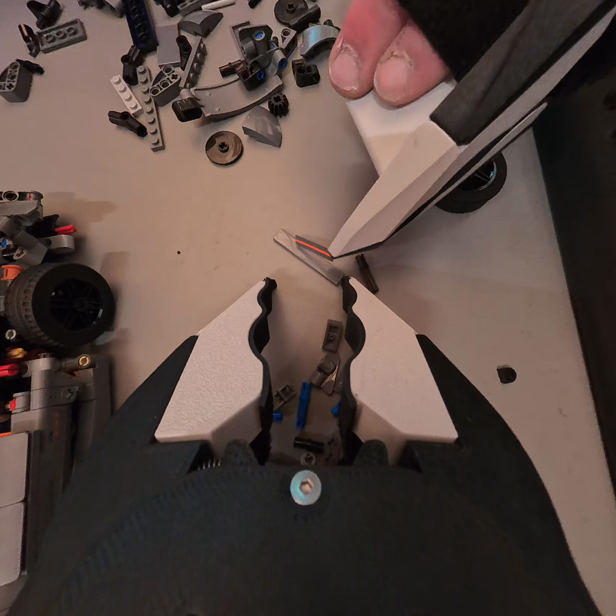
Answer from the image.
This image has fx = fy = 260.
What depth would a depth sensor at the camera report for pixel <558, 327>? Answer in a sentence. The distance from the camera to pixel <558, 327> is 14.6 cm.
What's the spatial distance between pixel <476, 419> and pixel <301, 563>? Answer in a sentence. The 3D distance between pixel <476, 419> and pixel <301, 563> comes to 5.1 cm.
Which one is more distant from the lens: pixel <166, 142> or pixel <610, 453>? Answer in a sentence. Of pixel <166, 142> and pixel <610, 453>, the one with the larger depth is pixel <166, 142>.
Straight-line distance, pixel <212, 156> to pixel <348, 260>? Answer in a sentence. The real-world distance between pixel <212, 156> and pixel <348, 260> is approximately 11.0 cm.
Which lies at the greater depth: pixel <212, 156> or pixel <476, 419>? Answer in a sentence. Given pixel <212, 156> and pixel <476, 419>, the farther one from the lens is pixel <212, 156>.
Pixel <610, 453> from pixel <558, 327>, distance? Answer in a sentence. distance from pixel <610, 453> to pixel <558, 327> is roughly 6.7 cm
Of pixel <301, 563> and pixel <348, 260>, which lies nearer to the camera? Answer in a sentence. Between pixel <348, 260> and pixel <301, 563>, the nearer to the camera turns out to be pixel <301, 563>.
